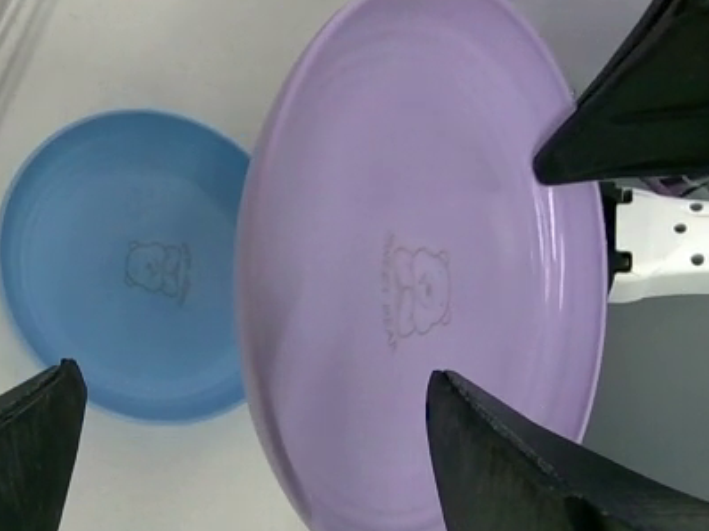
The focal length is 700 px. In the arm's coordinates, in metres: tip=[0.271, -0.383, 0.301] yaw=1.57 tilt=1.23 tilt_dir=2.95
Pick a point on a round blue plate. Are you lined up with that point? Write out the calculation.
Round blue plate: pixel (118, 212)
Where the gripper would land if lowered vertically: (32, 460)
Gap right in the image ≈ 0.034 m
Gap up in the image ≈ 0.157 m
Image right, in the arm's axes = (cos(yaw), sin(yaw)) = (cos(1.57), sin(1.57)) = (0.001, 1.000)
Image up, in the arm's axes = (-sin(yaw), cos(yaw)) = (-1.000, 0.001)
Move = gap right * image right + gap up * image up = 0.034 * (0.001, 1.000) + 0.157 * (-1.000, 0.001) = (-0.157, 0.034) m
Target = tip + move = (0.271, -0.383) + (-0.157, 0.034) = (0.114, -0.349) m
Distance to move = sqrt((-0.157)^2 + 0.034^2) = 0.161 m
Lined up (within 0.02 m)? 0.161 >= 0.02, so no
